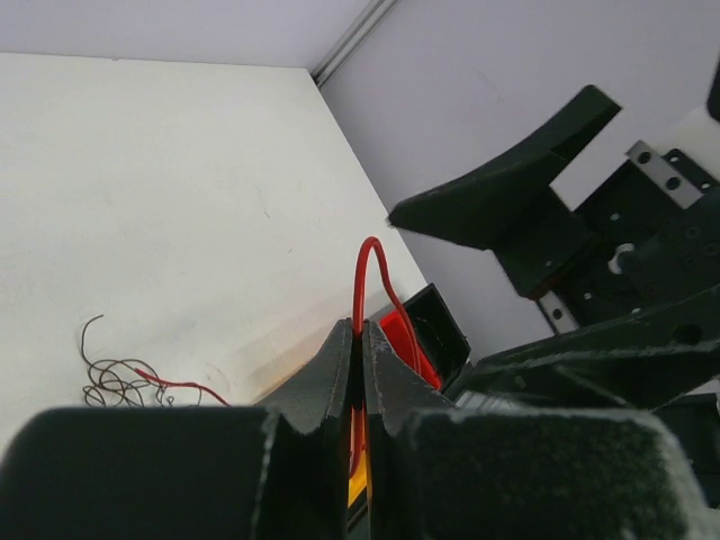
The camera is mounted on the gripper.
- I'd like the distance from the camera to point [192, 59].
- 28.2 inches
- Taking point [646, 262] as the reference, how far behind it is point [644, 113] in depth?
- 18.2 inches
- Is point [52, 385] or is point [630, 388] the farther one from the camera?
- point [52, 385]
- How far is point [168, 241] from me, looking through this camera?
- 22.6 inches
